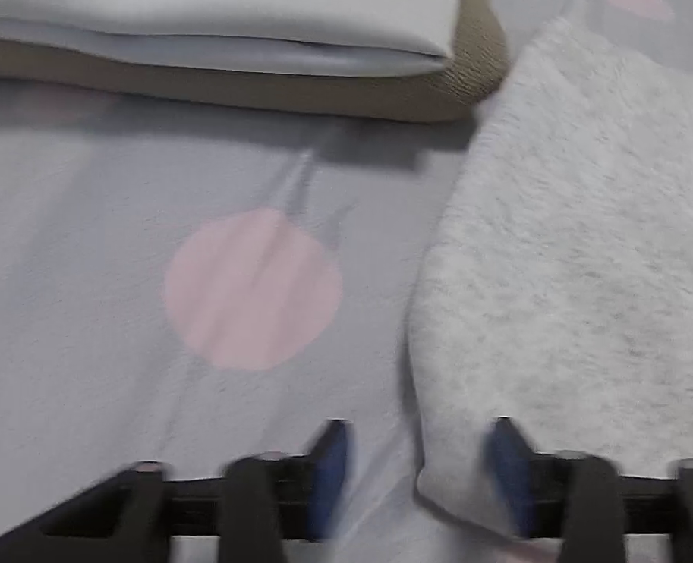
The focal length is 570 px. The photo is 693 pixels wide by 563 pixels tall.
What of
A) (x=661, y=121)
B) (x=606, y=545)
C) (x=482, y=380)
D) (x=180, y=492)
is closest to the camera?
(x=606, y=545)

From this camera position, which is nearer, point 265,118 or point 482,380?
point 482,380

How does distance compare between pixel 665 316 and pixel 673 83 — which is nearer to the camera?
pixel 665 316

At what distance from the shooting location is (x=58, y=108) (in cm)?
26.7

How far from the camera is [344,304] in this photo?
209mm

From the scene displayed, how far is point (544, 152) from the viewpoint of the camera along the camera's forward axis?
0.682ft

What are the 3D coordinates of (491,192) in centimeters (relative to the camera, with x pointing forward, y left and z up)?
(19.4, -5.1, 3.2)

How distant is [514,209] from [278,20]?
114 mm

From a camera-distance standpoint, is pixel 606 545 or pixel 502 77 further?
pixel 502 77

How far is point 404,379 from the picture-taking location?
0.193 metres

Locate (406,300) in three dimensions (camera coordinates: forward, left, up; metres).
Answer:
(0.211, -0.022, -0.007)

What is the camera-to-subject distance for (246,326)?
0.669ft

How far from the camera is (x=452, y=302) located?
16.5 centimetres

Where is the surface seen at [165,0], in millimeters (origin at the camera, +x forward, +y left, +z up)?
(202, 77, 113)

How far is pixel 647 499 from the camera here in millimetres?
79

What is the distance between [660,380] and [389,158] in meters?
0.150

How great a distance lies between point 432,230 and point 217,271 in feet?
0.287

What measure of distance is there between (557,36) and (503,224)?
0.119 m

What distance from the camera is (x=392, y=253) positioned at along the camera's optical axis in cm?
22.3

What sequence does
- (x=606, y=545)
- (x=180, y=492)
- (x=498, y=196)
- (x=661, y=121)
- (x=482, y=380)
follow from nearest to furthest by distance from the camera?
(x=606, y=545) < (x=180, y=492) < (x=482, y=380) < (x=498, y=196) < (x=661, y=121)

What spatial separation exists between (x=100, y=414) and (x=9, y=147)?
0.161m

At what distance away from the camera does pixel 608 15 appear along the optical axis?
36.5 centimetres

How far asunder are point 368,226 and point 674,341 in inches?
4.94
